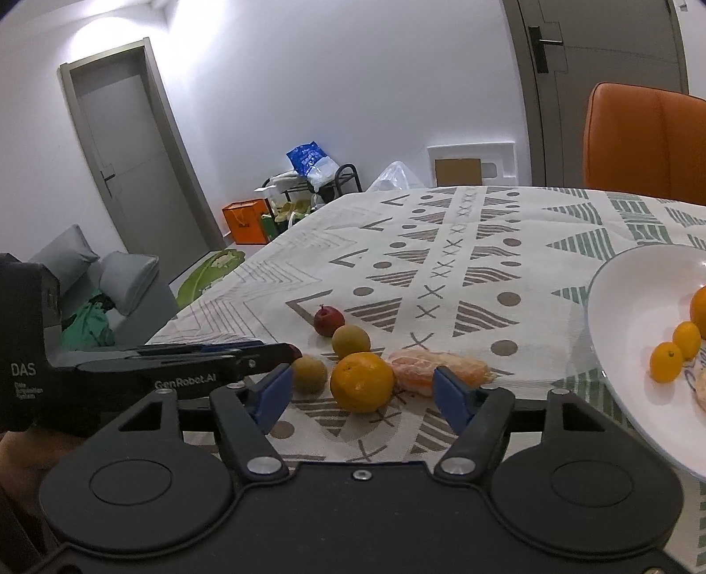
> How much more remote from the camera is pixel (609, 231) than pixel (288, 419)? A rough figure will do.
approx. 6 cm
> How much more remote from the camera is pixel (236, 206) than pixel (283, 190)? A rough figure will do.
approx. 44 cm
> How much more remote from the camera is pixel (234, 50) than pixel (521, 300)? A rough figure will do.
approx. 146 cm
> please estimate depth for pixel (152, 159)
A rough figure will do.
approx. 215 cm
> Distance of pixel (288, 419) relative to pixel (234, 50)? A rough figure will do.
approx. 237 cm
